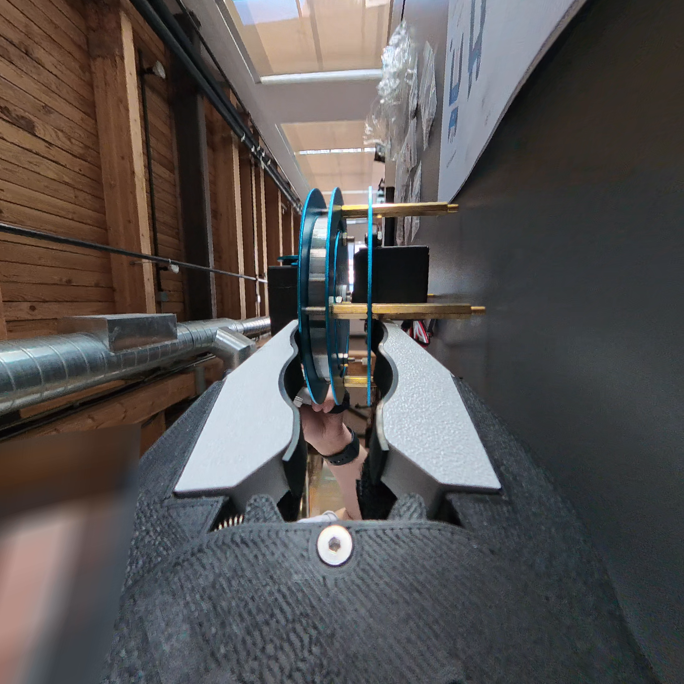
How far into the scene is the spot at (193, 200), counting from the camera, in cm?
The depth of the spot at (193, 200) is 358.1 centimeters.

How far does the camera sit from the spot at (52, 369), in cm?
The spot at (52, 369) is at a depth of 148.5 centimeters.

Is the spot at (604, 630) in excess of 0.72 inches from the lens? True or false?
True

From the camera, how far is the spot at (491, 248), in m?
From where the picture was taken, the spot at (491, 248) is about 0.117 meters away.

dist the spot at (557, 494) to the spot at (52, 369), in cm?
The spot at (52, 369) lies at a distance from the spot at (557, 494) of about 209.4 centimeters.

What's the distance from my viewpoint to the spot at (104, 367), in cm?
Along the camera's viewing axis, the spot at (104, 367) is 178.4 centimeters out.

